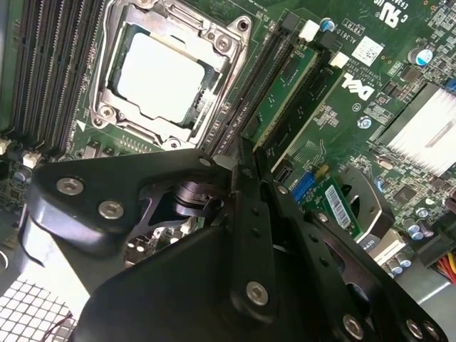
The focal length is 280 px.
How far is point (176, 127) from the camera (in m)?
0.179
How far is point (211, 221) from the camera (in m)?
0.117
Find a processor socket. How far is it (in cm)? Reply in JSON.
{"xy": [159, 78], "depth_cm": 16.2}
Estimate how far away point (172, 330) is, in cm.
5.7
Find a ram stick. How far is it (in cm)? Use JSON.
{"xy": [288, 89], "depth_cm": 15.3}
